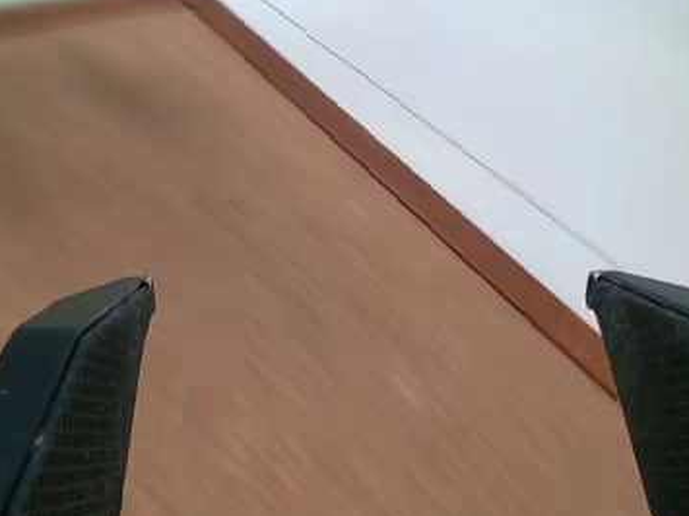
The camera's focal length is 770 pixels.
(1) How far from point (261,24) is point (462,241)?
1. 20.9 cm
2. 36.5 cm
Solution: 1. 20.9 cm
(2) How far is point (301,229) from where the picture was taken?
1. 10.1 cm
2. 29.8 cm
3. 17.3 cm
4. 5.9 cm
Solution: 2. 29.8 cm
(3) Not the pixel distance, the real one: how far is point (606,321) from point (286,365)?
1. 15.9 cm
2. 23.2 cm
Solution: 1. 15.9 cm
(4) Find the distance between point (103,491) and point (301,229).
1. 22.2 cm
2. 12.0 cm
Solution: 1. 22.2 cm
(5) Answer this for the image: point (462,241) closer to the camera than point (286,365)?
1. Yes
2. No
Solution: 2. No
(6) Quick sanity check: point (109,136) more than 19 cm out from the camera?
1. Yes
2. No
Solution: 1. Yes
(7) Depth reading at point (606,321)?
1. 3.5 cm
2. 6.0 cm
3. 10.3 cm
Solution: 3. 10.3 cm
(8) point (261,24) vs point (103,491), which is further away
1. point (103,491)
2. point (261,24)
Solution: 2. point (261,24)
